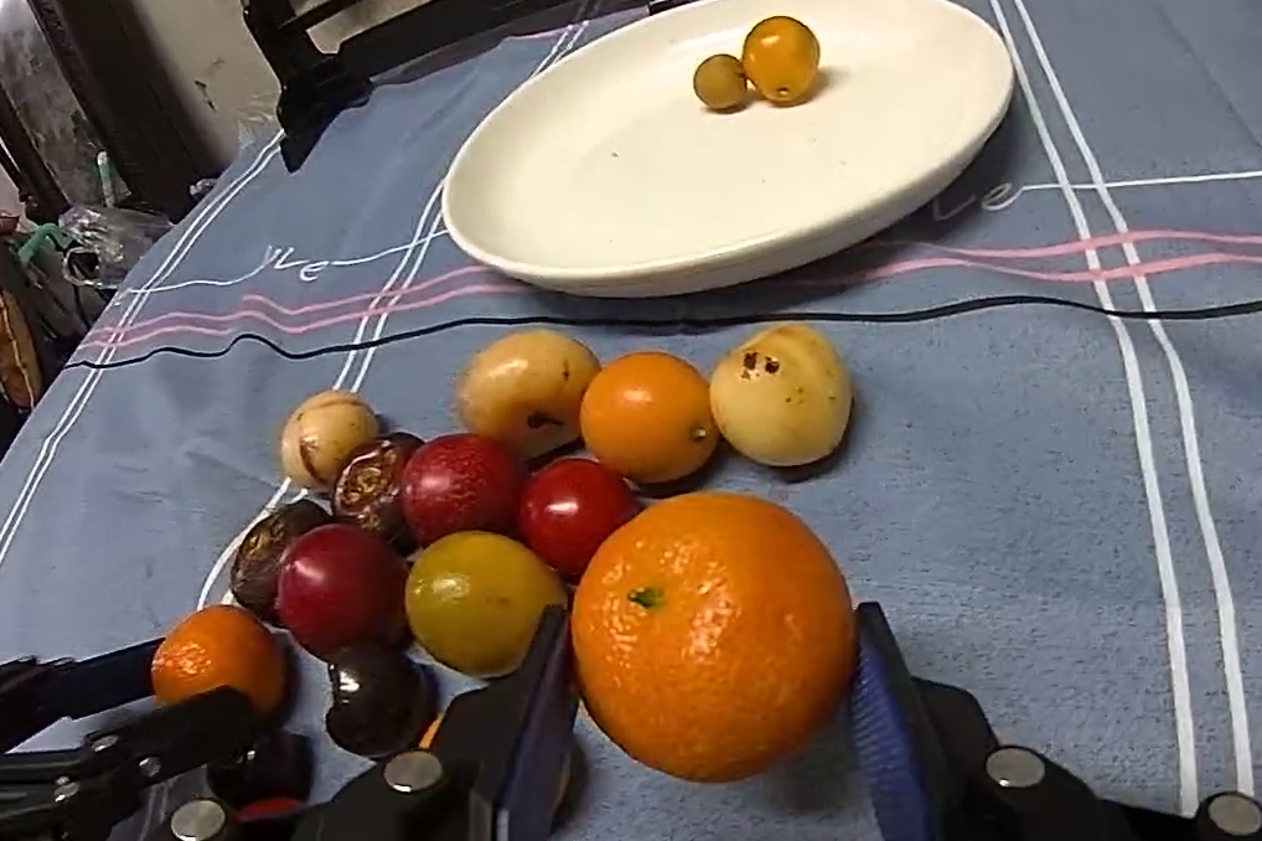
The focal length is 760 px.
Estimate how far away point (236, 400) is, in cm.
31.1
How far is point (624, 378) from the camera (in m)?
0.21
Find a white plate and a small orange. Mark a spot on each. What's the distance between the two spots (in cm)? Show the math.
White plate: pixel (599, 179), depth ~ 34.0 cm
Small orange: pixel (715, 631), depth ~ 10.2 cm
Gap in the image plane ~ 15.5 cm
Depth gap = 34.0 - 10.2 = 23.8 cm
Straight-line distance = sqrt(gap in the image plane**2 + depth gap**2) = sqrt(15.5**2 + 23.8**2) = 28.4 cm
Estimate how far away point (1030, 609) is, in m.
0.16
